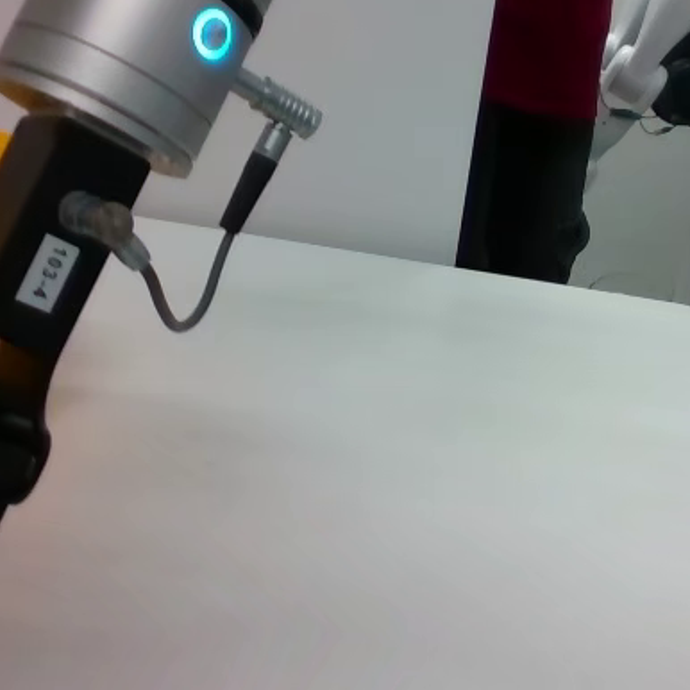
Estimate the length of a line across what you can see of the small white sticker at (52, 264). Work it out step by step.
Real span ~ 1.7 cm
Edge pixels: (32, 305), (64, 241)
Span in the image = sqrt((64 - 32)**2 + (305 - 241)**2) = 72 px
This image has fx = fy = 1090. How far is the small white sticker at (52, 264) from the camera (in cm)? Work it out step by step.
Depth = focal length * real span / span in the image = 1090 * 1.7 / 72 = 25.7 cm
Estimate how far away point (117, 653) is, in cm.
34.8
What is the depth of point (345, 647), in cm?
36.6
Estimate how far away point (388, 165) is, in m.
0.842
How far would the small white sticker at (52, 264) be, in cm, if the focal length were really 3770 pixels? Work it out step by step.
Depth = focal length * real span / span in the image = 3770 * 1.7 / 72 = 89.0 cm
